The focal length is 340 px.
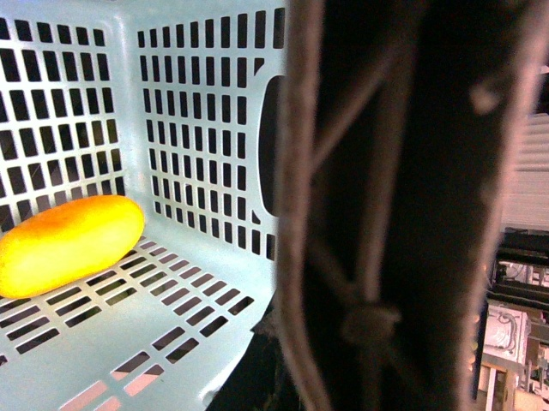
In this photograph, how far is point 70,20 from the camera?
24.9 centimetres

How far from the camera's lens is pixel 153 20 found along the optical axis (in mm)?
259

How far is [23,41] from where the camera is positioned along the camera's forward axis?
0.229 meters

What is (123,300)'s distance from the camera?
0.846ft

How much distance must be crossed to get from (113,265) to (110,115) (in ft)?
0.425

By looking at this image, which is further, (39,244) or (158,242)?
(158,242)

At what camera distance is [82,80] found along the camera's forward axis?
10.53 inches

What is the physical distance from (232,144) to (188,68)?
0.067 metres

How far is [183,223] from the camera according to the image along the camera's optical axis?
1.058 feet

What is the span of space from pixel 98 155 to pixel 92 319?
139 mm

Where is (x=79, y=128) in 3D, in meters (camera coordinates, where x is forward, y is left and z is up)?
(0.275, 0.158, 0.066)

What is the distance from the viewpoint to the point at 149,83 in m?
0.285

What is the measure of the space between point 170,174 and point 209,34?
0.406 ft

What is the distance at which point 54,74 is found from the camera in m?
0.250

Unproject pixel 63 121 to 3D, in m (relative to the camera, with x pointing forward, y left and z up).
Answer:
(0.263, 0.164, 0.069)

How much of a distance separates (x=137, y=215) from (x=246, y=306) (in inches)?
4.95

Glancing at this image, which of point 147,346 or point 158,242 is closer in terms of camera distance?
point 147,346

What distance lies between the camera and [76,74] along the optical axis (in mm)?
262

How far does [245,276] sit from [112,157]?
0.529 feet

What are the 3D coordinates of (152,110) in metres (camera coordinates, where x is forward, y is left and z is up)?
(0.294, 0.105, 0.086)
